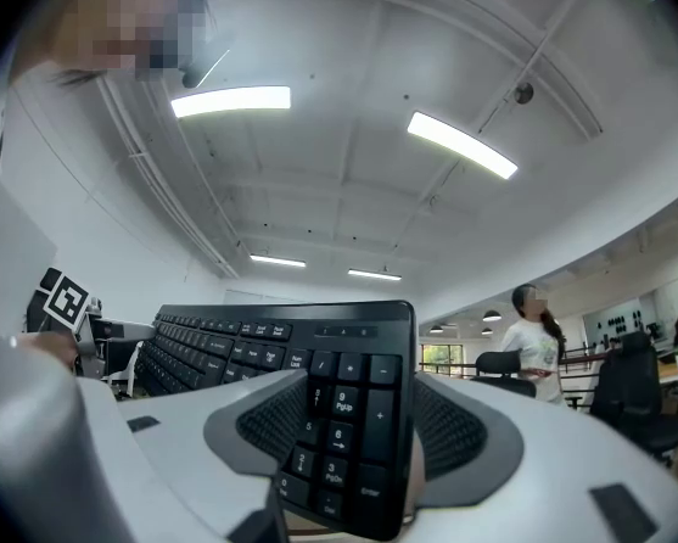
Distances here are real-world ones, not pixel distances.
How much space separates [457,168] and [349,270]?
273.0 cm

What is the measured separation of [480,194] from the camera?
2.505 m

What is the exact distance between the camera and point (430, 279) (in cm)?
458.0

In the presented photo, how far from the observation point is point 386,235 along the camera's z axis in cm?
402.2

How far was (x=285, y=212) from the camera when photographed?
3748 mm

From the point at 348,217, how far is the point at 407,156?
5.446ft

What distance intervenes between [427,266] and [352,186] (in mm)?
3126

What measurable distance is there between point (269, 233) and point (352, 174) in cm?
239.8

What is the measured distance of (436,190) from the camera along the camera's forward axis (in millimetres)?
2714

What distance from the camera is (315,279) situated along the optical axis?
4.991 meters

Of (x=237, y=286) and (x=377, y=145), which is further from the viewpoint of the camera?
(x=237, y=286)

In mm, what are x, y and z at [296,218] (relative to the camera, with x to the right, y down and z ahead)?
(-923, -1142, 3894)

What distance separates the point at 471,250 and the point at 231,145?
4.637 m

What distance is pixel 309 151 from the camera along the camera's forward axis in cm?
249.7

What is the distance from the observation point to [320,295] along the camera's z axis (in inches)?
189.94

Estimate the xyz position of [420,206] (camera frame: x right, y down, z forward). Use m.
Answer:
(1.455, -1.200, 3.052)

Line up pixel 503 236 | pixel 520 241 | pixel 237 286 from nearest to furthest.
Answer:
pixel 520 241 < pixel 503 236 < pixel 237 286

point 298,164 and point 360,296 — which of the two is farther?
point 360,296

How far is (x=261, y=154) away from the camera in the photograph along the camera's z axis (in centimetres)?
257.3

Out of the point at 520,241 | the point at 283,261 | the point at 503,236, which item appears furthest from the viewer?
the point at 283,261

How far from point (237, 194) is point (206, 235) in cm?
111.9

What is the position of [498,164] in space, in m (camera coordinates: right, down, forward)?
(1.472, -1.044, 1.242)
